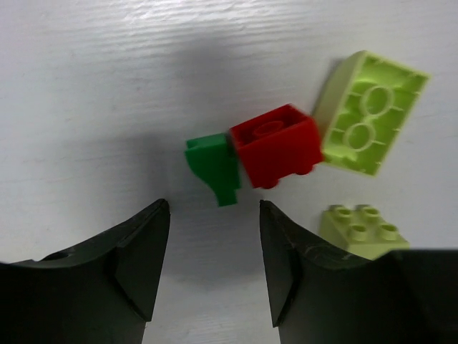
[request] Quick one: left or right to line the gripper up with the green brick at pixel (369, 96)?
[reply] right
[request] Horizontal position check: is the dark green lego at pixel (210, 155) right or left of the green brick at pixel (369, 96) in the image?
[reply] left
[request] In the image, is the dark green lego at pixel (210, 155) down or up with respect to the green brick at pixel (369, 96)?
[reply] down
